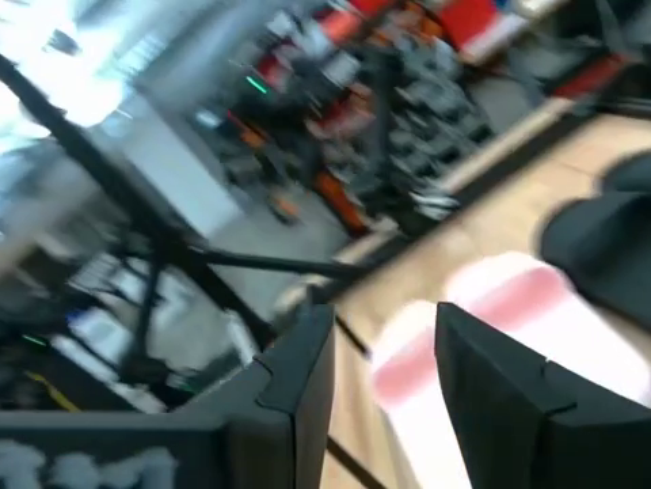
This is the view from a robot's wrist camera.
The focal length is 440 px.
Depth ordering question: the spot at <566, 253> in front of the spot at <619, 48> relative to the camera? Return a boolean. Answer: True
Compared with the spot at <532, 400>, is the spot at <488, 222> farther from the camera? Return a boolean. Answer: True
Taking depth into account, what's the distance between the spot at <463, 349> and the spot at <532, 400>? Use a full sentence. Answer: Going straight from the spot at <463, 349> to the spot at <532, 400> covers 23mm.
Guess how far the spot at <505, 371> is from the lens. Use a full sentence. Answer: The estimated depth of the spot at <505, 371> from the camera is 68mm.
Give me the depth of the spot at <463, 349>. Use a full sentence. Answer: Looking through the camera, the spot at <463, 349> is about 83mm away.
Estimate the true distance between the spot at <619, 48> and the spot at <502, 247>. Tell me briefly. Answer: Straight-line distance, the spot at <619, 48> to the spot at <502, 247>: 2523mm.
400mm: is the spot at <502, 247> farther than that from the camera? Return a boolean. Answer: True
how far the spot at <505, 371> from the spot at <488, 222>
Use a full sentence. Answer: The real-world distance between the spot at <505, 371> and the spot at <488, 222> is approximately 649mm.
